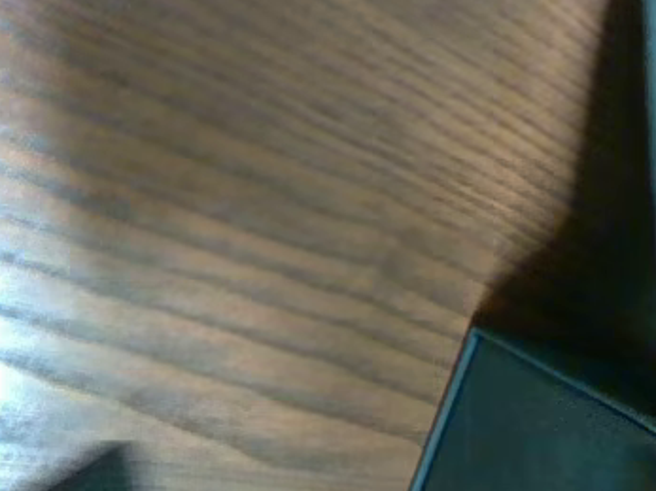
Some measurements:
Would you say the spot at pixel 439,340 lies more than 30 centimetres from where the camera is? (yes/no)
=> no
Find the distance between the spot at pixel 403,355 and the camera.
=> approximately 20.6 centimetres
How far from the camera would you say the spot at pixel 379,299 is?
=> approximately 19.7 centimetres
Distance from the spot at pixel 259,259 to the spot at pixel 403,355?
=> approximately 6.2 centimetres
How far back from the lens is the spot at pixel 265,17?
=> approximately 16.4 centimetres
